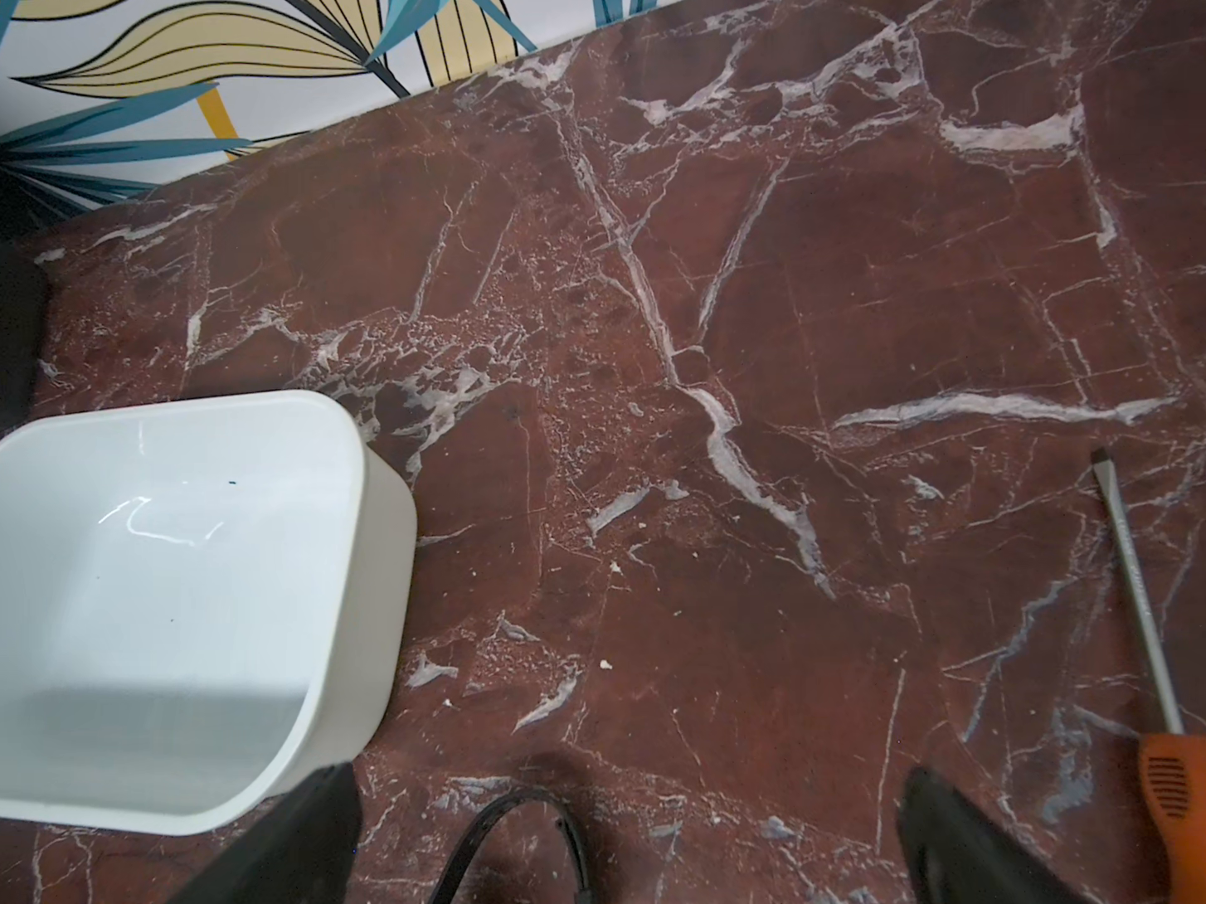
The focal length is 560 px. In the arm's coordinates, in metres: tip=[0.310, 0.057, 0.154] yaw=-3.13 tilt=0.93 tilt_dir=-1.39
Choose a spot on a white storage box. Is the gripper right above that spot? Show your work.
White storage box: at (136, 652)
Going straight down, the gripper lands at: (701, 778)
Offset right in the picture ≈ -0.296 m
Offset up in the picture ≈ 0.052 m
Picture right, in the arm's axes = (cos(yaw), sin(yaw)) = (cos(-3.13), sin(-3.13)) = (-1.000, -0.012)
Picture up, in the arm's axes = (-sin(yaw), cos(yaw)) = (0.012, -1.000)
Move = offset right × picture right + offset up × picture up = -0.296 × (-1.000, -0.012) + 0.052 × (0.012, -1.000) = (0.297, -0.048) m
New position = tip + move = (0.310, 0.057) + (0.297, -0.048) = (0.607, 0.009) m
Distance to move = √(0.297² + (-0.048)²) = 0.301 m
Lined up (within 0.02 m)? 0.301 ≥ 0.02, so no
